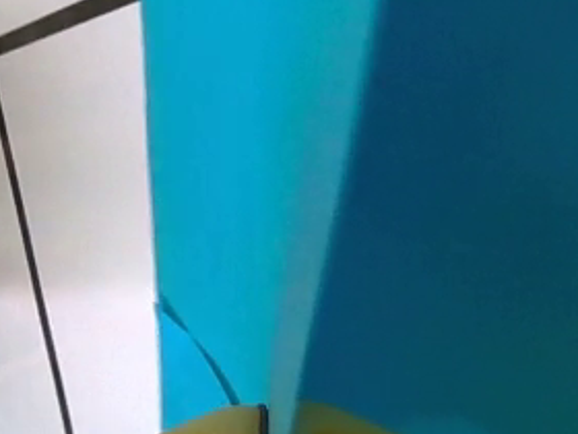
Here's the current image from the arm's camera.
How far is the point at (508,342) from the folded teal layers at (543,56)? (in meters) That's roughly 0.033 m.
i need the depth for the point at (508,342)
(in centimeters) Somewhere near 9.6 cm.
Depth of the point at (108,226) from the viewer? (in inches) Somewhere near 6.2 in.
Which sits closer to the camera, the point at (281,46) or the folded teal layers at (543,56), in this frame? I'd say the folded teal layers at (543,56).
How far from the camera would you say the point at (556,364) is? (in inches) About 3.7 in.
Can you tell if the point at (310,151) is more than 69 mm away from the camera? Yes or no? Yes.
